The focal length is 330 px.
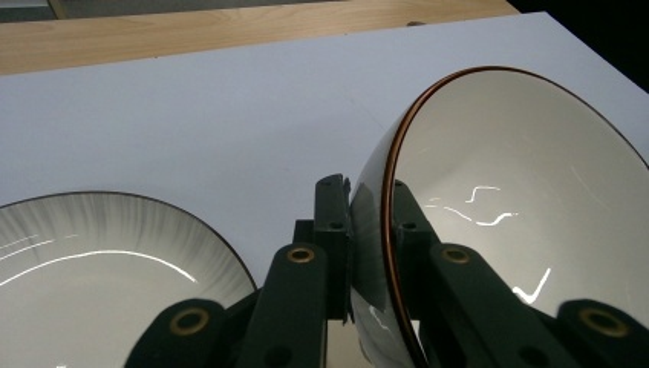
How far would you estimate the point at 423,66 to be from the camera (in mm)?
372

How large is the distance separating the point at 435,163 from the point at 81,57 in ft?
1.069

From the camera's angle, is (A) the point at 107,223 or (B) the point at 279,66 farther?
(B) the point at 279,66

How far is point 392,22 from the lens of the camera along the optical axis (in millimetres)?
451

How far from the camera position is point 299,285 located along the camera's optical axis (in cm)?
5.9

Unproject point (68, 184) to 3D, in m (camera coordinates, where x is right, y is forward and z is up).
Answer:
(-0.160, 0.206, -0.001)

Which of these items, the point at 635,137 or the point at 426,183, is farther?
the point at 635,137

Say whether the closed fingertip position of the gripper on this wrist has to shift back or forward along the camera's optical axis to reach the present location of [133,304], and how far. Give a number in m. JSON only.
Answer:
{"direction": "forward", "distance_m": 0.063}

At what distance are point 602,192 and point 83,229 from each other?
0.792ft

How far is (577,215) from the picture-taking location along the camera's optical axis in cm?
12.5

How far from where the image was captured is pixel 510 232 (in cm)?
12.5

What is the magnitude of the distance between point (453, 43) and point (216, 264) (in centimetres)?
39.4

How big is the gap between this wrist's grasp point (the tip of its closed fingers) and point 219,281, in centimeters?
10.6

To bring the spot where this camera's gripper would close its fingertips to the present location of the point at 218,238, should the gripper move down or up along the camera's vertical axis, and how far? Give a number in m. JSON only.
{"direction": "down", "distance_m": 0.023}

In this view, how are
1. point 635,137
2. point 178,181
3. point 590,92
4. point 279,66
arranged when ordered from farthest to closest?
1. point 590,92
2. point 635,137
3. point 279,66
4. point 178,181

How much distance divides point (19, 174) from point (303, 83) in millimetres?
219

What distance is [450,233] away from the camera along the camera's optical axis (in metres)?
0.132

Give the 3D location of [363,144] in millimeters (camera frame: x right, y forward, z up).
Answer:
(35, 283, 33)

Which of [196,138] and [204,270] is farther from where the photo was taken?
[196,138]

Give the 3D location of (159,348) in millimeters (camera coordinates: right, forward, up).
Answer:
(-24, 49, -25)

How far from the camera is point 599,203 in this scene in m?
0.124

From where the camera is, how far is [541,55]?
0.457 metres

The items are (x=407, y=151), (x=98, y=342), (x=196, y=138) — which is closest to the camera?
(x=407, y=151)

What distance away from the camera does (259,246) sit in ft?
0.699

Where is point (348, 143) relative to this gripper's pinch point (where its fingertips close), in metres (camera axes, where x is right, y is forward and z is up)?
(0.011, 0.169, 0.040)

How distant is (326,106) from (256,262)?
0.517 ft

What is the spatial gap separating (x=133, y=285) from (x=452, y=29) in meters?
0.459
